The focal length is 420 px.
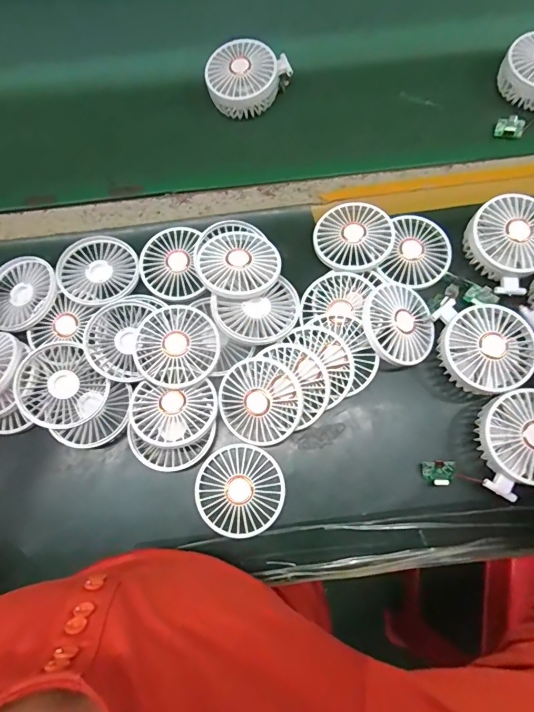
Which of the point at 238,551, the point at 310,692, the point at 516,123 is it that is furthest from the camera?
the point at 516,123

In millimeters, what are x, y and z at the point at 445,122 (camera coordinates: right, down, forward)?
(226, -294, 529)

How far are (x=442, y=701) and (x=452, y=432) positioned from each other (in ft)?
0.820

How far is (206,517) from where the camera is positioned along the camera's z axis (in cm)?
41.0

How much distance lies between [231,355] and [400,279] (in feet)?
0.663

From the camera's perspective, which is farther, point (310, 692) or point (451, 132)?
point (451, 132)

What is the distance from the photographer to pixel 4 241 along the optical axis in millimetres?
493

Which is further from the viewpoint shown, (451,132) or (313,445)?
(451,132)

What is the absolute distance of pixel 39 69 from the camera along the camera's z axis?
0.581m

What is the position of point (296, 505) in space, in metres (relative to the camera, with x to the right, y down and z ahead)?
(0.029, 0.150, 0.420)

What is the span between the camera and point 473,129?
0.522 metres

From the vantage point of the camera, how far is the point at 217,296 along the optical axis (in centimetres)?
43.1

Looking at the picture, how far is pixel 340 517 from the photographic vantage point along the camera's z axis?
1.366 ft

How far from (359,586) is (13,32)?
121.4cm

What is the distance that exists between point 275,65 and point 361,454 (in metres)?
0.464

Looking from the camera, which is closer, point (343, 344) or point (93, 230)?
point (343, 344)

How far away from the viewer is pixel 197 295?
0.467 m

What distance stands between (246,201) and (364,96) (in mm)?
218

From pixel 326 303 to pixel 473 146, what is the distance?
289 millimetres

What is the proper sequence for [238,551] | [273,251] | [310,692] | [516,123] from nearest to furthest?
[310,692]
[238,551]
[273,251]
[516,123]

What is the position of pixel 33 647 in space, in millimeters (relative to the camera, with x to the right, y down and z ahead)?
(-135, 168, 242)

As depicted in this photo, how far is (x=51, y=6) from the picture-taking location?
611mm

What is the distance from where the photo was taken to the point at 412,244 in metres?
0.462
